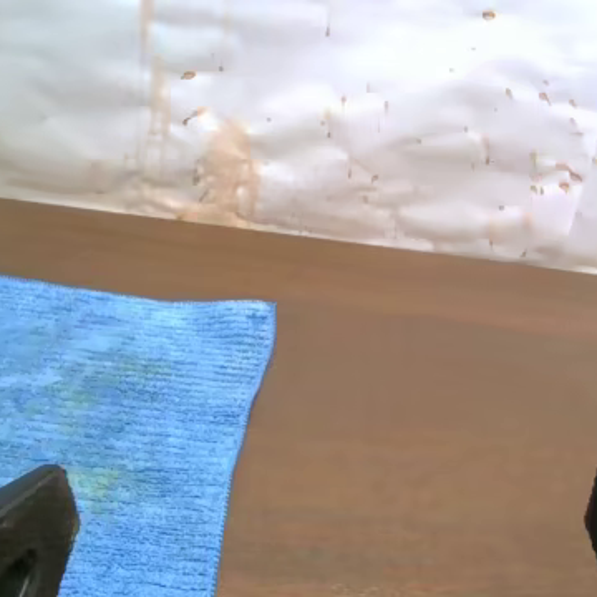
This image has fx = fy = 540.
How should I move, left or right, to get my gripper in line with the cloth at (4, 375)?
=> Left for the cloth at (4, 375).
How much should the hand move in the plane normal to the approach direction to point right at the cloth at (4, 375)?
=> The gripper should go 227 millimetres left and 132 millimetres down.
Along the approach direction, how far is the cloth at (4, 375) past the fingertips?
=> About 215 millimetres along the axis.
